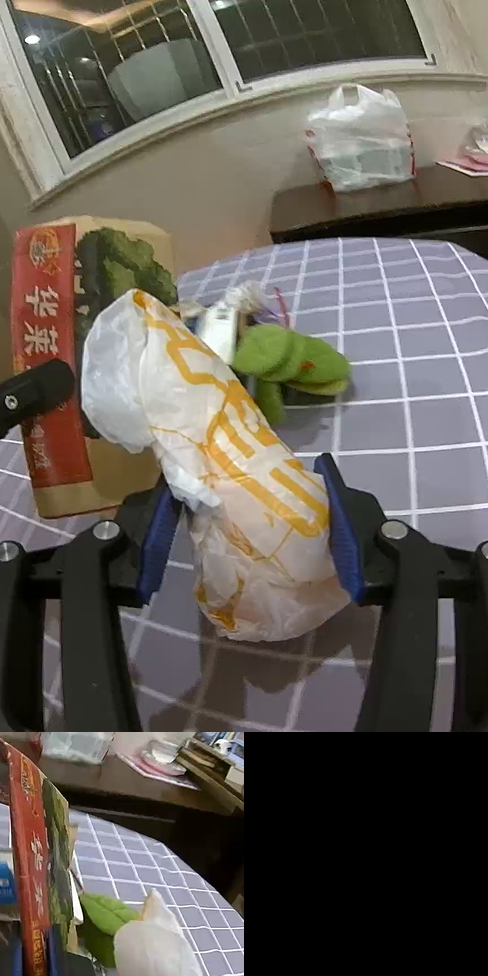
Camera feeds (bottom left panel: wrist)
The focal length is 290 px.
distance the surface at (x=197, y=906) and the flat red-and-green paper bag seen at (x=40, y=872)
A: 14.4 centimetres
B: 27.9 centimetres
C: 105.7 centimetres
D: 54.3 centimetres
Answer:
B
i need the depth for the flat red-and-green paper bag seen at (x=40, y=872)
A: 19.4 centimetres
B: 11.7 centimetres
Answer:
B
Quick sanity check: the surface at (x=197, y=906) more than 20 centimetres out from the camera?
A: No
B: Yes
Answer:
B
I need to know which of the surface at (x=42, y=810) and the surface at (x=124, y=764) is farther from the camera.
A: the surface at (x=42, y=810)
B: the surface at (x=124, y=764)
Answer:
B
